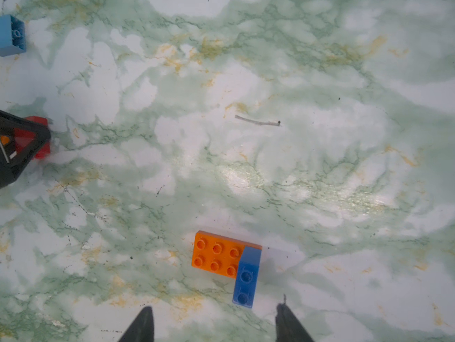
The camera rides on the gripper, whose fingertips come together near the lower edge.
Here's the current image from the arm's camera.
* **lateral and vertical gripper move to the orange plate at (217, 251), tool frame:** 0.1in to the right; 2.3in down
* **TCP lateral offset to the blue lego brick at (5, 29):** 9.1in to the left
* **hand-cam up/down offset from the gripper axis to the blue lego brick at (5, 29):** 4.6in up
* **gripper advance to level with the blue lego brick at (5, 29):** 9.4in
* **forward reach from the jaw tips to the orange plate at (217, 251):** 4.2in
